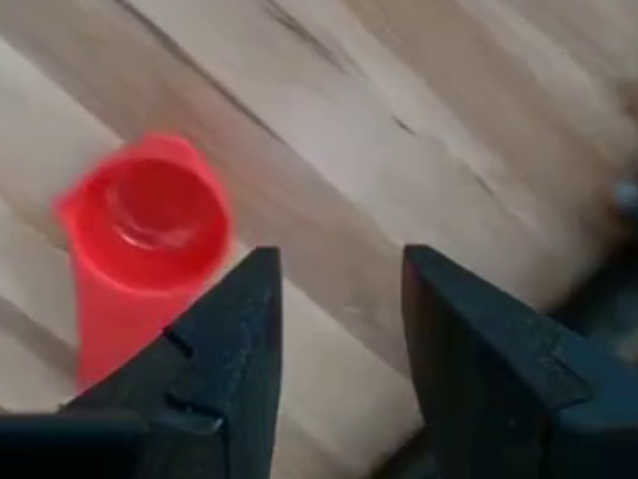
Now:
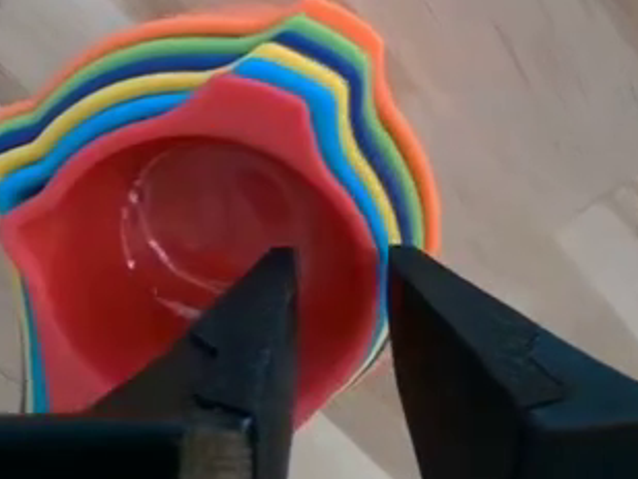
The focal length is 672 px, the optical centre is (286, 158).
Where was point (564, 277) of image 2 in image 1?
out of view
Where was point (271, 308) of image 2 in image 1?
on the gripper
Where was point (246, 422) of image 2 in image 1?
on the gripper
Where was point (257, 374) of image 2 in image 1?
on the gripper
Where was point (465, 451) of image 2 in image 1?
on the gripper
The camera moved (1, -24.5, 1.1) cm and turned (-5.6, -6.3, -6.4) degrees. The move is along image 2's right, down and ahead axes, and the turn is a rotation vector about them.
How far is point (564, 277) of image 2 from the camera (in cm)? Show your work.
Match in image 1: out of view, so can't triangulate
Depth by eye ≈ 18.5 cm
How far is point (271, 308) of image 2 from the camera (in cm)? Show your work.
Match in image 1: it moves with the camera, so can't triangulate
Depth by eye ≈ 8.0 cm
